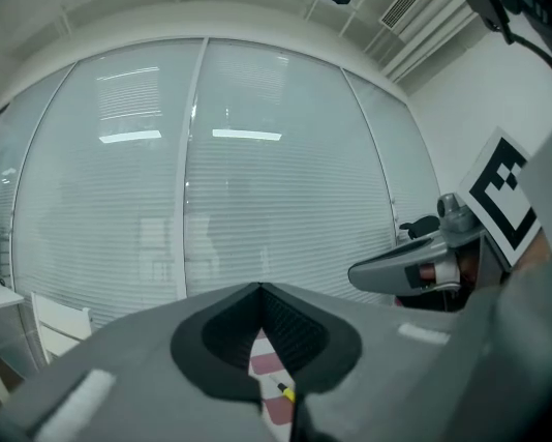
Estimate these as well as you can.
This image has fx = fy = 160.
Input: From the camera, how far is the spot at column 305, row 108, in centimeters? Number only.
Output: 68.4
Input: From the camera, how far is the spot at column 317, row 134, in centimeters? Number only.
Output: 68.3
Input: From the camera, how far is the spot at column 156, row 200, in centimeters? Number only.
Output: 43.4
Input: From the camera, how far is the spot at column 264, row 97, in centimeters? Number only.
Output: 61.5
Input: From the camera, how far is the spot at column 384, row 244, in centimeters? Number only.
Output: 74.6
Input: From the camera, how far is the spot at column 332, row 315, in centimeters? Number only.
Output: 6.6
